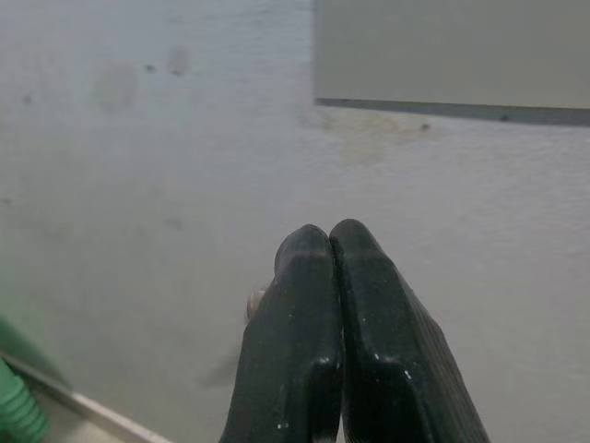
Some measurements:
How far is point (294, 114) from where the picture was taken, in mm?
323 millimeters

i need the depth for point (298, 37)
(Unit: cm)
29.2 centimeters

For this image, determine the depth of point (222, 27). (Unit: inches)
12.4 inches

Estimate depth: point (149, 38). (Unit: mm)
354 millimeters

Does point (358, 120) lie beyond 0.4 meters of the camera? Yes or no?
no

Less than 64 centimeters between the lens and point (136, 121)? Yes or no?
yes

